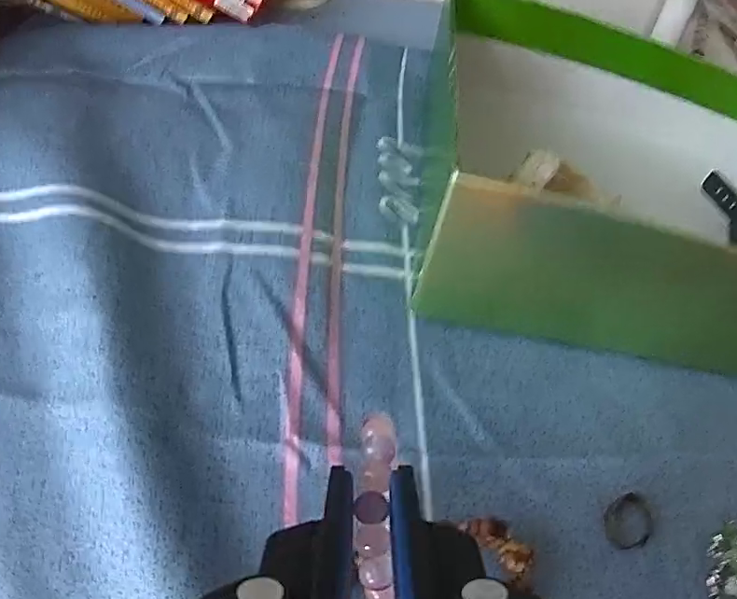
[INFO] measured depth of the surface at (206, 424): 0.189 meters
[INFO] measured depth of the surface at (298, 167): 0.280 meters
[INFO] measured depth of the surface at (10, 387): 0.183 meters
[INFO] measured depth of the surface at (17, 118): 0.283 meters
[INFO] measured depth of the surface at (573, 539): 0.179 meters
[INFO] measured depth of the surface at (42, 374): 0.188 meters
